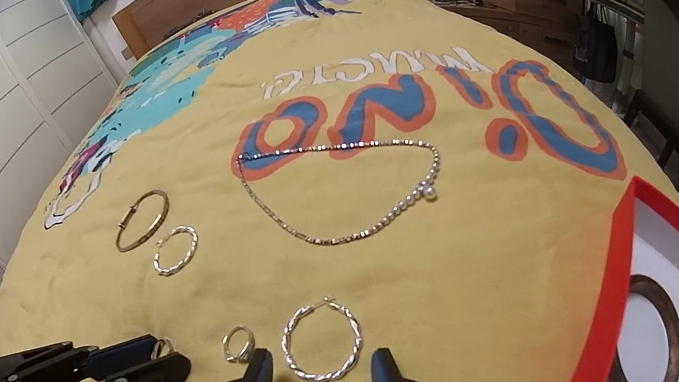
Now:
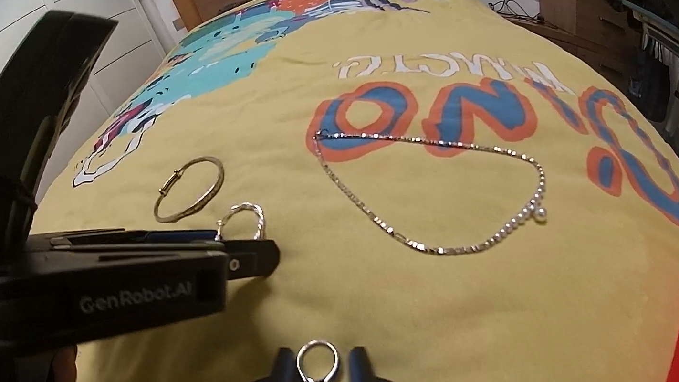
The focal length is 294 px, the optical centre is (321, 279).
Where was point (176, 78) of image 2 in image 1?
[128, 112]
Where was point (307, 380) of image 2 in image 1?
[229, 358]
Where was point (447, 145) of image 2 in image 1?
[349, 148]
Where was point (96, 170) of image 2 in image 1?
[64, 212]
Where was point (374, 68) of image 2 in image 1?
[294, 84]
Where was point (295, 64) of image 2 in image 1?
[229, 89]
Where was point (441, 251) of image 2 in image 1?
[334, 241]
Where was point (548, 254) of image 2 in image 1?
[437, 226]
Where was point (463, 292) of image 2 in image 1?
[353, 272]
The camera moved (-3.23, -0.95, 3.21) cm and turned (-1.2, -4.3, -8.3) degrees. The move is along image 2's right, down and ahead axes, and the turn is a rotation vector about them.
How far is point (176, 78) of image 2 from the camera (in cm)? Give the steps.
Match in image 1: (128, 112)
Lens distortion: too large to triangulate
Estimated depth ≈ 54.8 cm
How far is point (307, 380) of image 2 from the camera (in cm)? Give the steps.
Match in image 1: (229, 358)
Lens distortion: small
Without the rotation = (229, 358) rotated by (1.2, 4.3, 8.3) degrees = (243, 338)
Parallax in x = 243 - 307 = -64 px
Pixels from centre = 243 - 321 = -78 px
Depth = (focal length · move right - pixels from centre · move ahead) / parallax = (294 · (-3.23) - (-78) · 3.21) / (-64) = (-949.62 - (-250.38)) / (-64) = -699.24 / (-64) = 10.9 cm
